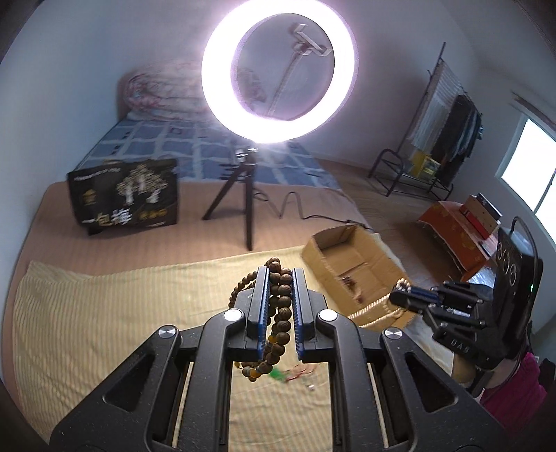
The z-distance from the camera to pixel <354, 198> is 157.0 cm.
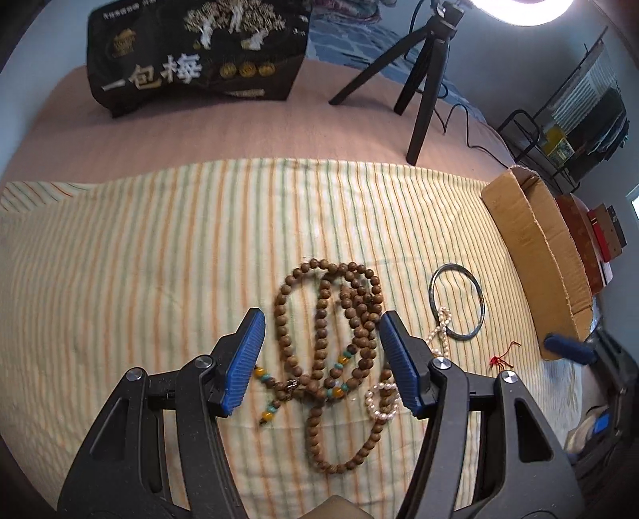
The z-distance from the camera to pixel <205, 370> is 6.9 cm.
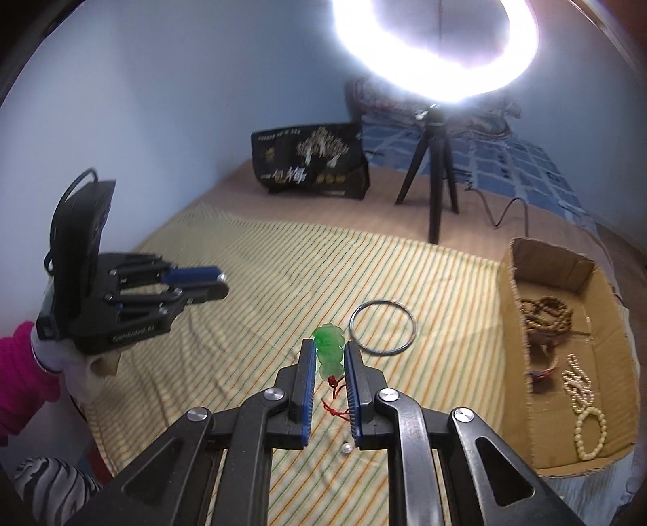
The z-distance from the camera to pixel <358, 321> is 26.4 cm.
